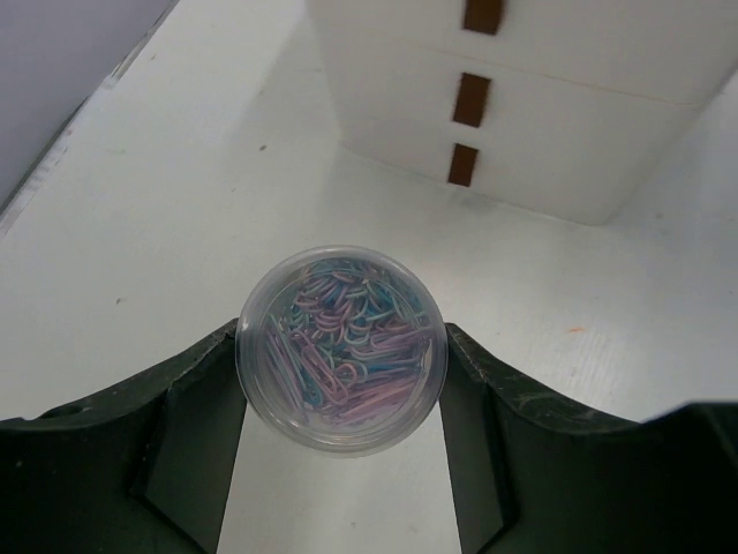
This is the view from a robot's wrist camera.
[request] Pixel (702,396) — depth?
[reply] Somewhere near 33.7 cm.
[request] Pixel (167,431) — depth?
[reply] Somewhere near 8.4 cm.
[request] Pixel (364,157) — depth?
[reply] Somewhere near 44.9 cm.
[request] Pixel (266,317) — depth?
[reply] Somewhere near 12.6 cm.
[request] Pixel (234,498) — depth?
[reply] Somewhere near 35.4 cm.
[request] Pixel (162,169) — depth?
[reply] Somewhere near 47.7 cm.
